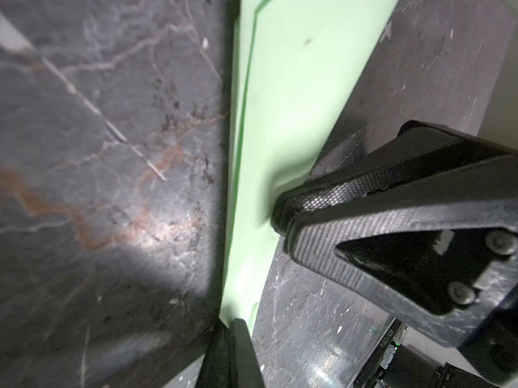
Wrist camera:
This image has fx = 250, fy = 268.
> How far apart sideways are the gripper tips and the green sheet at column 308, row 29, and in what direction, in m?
Roughly 0.025 metres right.
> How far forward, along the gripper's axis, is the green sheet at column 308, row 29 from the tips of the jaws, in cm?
2.5 centimetres forward.
